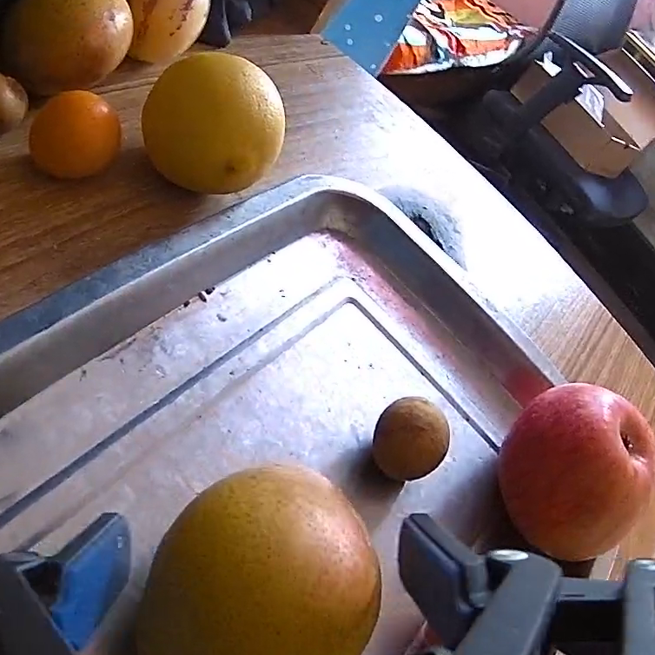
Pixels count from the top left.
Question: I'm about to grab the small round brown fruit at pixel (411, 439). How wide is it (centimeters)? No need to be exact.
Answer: About 3 cm across.

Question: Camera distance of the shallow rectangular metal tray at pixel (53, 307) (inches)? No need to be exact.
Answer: Roughly 7 in.

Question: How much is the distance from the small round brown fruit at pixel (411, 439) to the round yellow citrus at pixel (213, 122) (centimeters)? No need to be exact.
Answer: Just about 13 cm.

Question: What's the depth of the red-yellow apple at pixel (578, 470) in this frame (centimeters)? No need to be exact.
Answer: The red-yellow apple at pixel (578, 470) sits about 20 cm away.

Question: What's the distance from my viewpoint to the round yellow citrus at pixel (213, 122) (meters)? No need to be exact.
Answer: It's 0.22 m away.

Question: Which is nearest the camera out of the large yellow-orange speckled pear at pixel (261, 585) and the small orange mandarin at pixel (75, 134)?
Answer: I'd say the large yellow-orange speckled pear.

